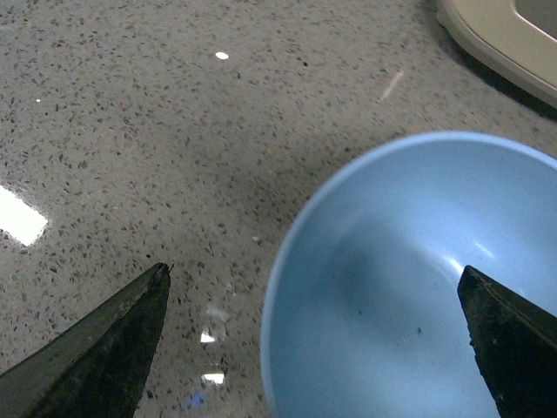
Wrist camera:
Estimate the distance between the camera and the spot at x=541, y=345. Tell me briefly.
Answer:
It's 72 millimetres away.
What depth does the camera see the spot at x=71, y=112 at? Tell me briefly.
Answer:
159 millimetres.
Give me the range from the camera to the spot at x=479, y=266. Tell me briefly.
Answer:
About 156 millimetres.
